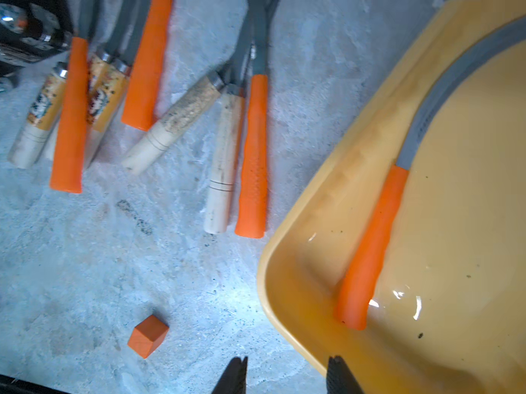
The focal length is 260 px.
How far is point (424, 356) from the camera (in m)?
0.251
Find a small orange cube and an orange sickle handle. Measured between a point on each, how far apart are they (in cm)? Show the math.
Small orange cube: pixel (149, 332), depth ≈ 30.9 cm
Orange sickle handle: pixel (65, 181), depth ≈ 25.7 cm
Offset in the image plane ≈ 17.3 cm
Depth offset = 30.9 − 25.7 = 5.2 cm
Straight-line distance = √(offset in the image plane² + depth offset²) = √(17.3² + 5.2²) = 18.1 cm
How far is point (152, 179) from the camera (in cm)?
29.4
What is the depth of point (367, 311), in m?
0.256
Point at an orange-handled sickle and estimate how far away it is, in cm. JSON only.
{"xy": [139, 117], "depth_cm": 26.3}
